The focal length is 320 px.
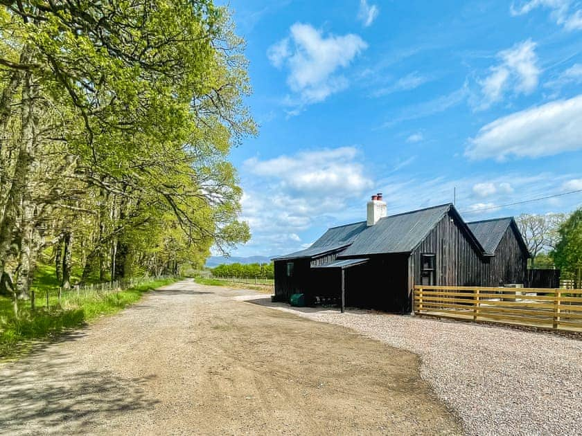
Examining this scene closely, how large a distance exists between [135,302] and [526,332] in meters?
19.9

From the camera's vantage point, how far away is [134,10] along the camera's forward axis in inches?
280

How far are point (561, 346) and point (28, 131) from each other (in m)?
16.9

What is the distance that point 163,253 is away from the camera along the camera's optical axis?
4266 centimetres

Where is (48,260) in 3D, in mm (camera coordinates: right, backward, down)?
(-21616, -28391, 3793)

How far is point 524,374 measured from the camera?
632 cm

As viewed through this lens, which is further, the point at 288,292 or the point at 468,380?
the point at 288,292

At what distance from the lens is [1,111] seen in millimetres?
9719

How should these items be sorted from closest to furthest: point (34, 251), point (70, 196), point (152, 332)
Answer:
point (152, 332), point (70, 196), point (34, 251)

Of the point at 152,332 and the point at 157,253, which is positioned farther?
the point at 157,253

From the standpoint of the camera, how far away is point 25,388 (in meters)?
5.48

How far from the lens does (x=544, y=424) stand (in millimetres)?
4359

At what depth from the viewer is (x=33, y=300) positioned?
10148 millimetres

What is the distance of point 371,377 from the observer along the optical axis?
20.2 feet

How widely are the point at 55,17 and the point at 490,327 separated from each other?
49.2 feet

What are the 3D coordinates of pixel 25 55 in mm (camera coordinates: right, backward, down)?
(-7809, -9398, -4808)

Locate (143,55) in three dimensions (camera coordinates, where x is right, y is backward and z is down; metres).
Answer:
(-3.49, -7.55, -3.85)

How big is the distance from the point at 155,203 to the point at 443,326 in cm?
1337

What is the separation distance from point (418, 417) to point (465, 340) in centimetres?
572

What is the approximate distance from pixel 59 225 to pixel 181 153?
1156cm

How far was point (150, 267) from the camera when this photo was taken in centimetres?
5019

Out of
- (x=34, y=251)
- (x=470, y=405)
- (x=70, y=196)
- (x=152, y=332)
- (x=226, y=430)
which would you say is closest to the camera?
(x=226, y=430)

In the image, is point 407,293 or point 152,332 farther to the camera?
point 407,293
